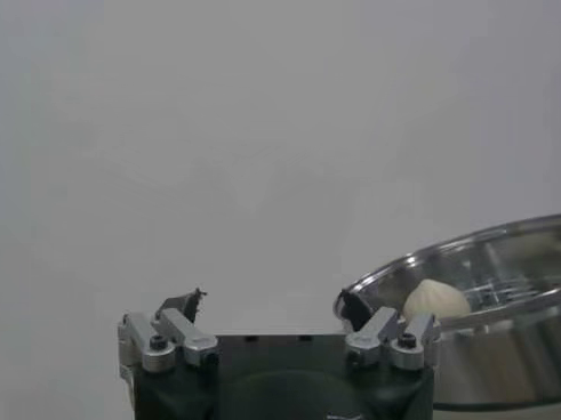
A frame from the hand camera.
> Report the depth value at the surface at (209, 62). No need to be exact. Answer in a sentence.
The distance between the lens and the surface at (209, 62) is 68cm.
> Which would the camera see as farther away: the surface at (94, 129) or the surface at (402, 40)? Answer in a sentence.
Of the pair the surface at (94, 129) and the surface at (402, 40), the one farther out is the surface at (402, 40).
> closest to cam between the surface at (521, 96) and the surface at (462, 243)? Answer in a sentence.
Of the two, the surface at (521, 96) and the surface at (462, 243), the one nearest the camera is the surface at (462, 243).
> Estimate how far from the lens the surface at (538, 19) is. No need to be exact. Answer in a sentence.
Along the camera's viewing axis, the surface at (538, 19) is 80cm out.
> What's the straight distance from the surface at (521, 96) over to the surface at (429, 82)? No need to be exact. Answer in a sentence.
The distance separating the surface at (521, 96) and the surface at (429, 82) is roughly 20cm.
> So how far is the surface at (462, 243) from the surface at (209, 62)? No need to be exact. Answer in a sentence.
distance from the surface at (462, 243) to the surface at (209, 62) is roughly 51cm
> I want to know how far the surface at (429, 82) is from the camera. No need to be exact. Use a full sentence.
The distance between the camera and the surface at (429, 82) comes out to 75cm.
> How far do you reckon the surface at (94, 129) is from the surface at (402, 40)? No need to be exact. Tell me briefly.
Straight-line distance, the surface at (94, 129) to the surface at (402, 40): 60cm.
